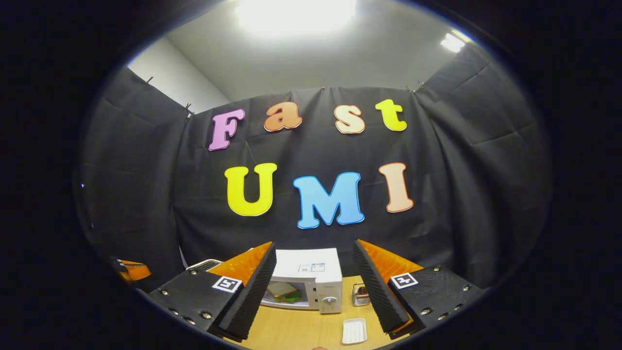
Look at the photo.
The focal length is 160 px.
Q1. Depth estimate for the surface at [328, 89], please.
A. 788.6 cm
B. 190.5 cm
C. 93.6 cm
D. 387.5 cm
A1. C.

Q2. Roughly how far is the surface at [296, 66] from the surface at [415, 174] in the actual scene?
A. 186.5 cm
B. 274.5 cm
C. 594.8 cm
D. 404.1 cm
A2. A.

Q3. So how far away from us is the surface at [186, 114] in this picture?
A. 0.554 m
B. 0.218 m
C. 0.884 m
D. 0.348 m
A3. C.

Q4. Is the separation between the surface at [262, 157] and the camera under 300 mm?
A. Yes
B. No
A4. B.

